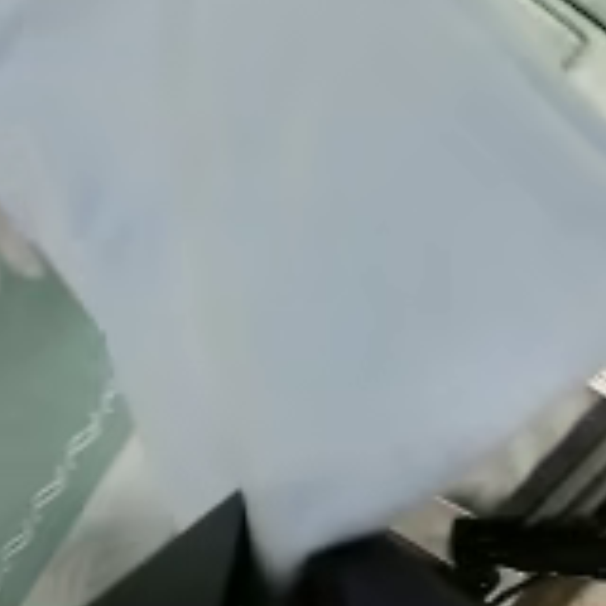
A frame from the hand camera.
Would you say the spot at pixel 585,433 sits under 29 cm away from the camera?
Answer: No.
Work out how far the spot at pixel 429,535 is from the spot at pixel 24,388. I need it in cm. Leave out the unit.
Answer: 22.8
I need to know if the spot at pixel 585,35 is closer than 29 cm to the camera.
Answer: No.
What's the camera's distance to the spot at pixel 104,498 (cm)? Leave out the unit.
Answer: 44.1
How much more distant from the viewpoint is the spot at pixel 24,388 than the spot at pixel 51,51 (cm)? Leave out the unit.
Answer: 5.8
